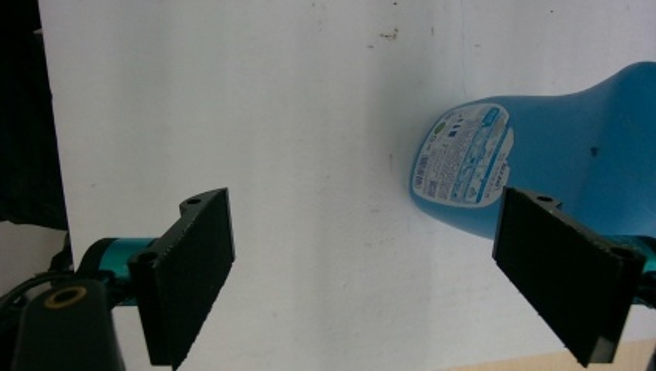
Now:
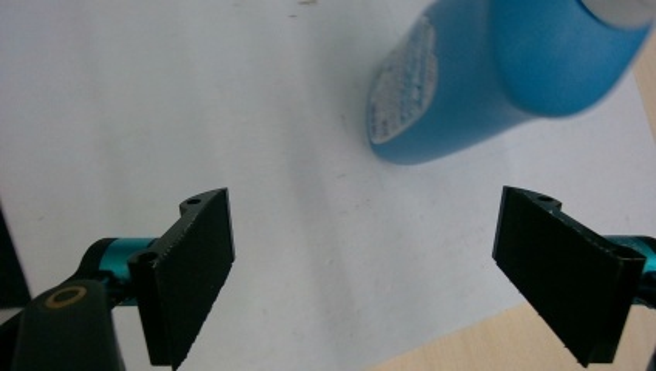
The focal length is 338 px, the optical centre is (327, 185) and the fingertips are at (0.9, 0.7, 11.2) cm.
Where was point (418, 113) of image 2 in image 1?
[473, 204]
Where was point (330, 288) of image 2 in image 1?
[337, 308]
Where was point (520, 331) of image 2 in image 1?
out of view
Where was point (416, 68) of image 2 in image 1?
[484, 160]
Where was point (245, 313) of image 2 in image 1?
[255, 312]
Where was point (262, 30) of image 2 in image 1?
[337, 53]
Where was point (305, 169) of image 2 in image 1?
[343, 197]
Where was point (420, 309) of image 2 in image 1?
[412, 345]
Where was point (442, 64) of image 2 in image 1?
[513, 176]
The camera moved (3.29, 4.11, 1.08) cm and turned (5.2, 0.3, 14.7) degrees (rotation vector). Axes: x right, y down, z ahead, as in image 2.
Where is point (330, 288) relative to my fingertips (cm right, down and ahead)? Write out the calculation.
Same point in image 1: (337, 308)
Lens distortion: small
Corrected for the turn = (337, 308) rotated by (-5.2, -0.3, -14.7) degrees = (372, 337)
Disparity in y = 337 - 288 = 49 px
Pixels from centre = 337 - 185 = 152 px
Depth = (focal length * move down - pixels from centre * move ahead) / disparity = (338 * 4.11 - 152 * 1.08) / 49 = (1389.18 - 164.16) / 49 = 1225.02 / 49 = 25.0 cm
Right of the camera = (x - centre x) * depth / focal length = (330 - 327) * 25.0 / 338 = 0.2 cm
Down from the camera = (y - centre y) * depth / focal length = (288 - 185) * 25.0 / 338 = 7.6 cm
Offset = (right, down, depth) - fingertips = (0.2, 7.6, 25.0) - (0.9, 0.7, 11.2) = (-0.7, 6.9, 13.8) cm
Is that point where the fingertips would close? no
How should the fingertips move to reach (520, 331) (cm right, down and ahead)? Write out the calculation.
Same point in image 1: out of view, so can't triangulate
Estimated depth: about 27.1 cm
Right of the camera: about 15.7 cm
Down from the camera: about 11.9 cm
Offset = (right, down, depth) - fingertips = (15.7, 11.9, 27.1) - (0.9, 0.7, 11.2) = (14.8, 11.2, 15.9) cm
Is that point where the fingertips would close? no
